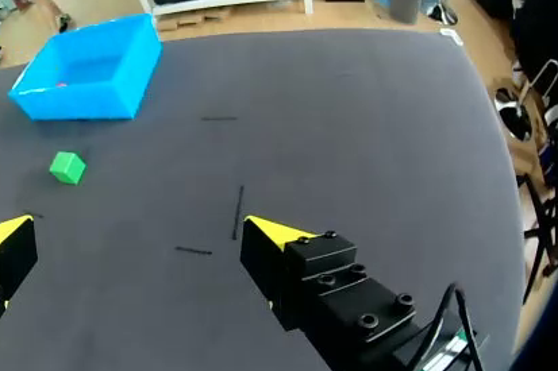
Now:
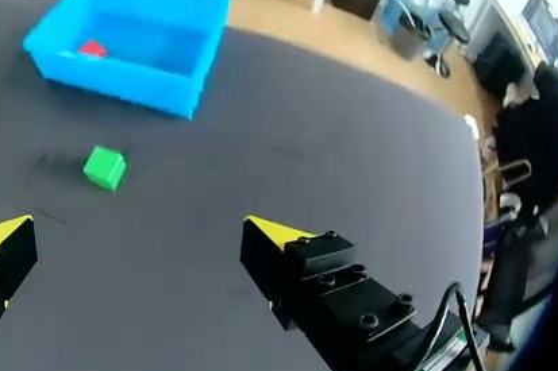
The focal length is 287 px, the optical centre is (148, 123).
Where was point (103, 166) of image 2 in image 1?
[62, 164]
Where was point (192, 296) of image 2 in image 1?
[138, 260]
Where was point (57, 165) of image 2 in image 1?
[40, 178]
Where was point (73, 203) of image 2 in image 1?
[50, 201]
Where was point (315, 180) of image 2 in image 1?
[253, 136]
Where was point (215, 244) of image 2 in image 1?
[157, 212]
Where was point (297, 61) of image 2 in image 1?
[232, 45]
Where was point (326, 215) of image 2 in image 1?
[270, 165]
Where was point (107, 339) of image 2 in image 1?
[70, 309]
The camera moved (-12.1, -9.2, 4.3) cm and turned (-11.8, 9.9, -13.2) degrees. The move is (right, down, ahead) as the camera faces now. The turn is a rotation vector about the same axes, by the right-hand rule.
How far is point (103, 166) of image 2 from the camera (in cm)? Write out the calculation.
Same point in image 1: (62, 164)
Lens distortion: small
Without the rotation = (62, 164) rotated by (11.8, -9.9, 13.2) degrees = (4, 78)
Disparity in x = 4 − 103 = -99 px
Pixels from centre = 4 − 148 = -144 px
Depth = (focal length × move right − pixels from centre × move ahead) ÷ disparity = (287 × (-12.1) − (-144) × 4.3) ÷ (-99) = (-3472.7 − (-619.2)) ÷ (-99) = -2853.5 ÷ (-99) = 28.8 cm
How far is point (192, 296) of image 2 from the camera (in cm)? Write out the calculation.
Same point in image 1: (138, 260)
Lens distortion: too large to triangulate
Depth ≈ 23.1 cm
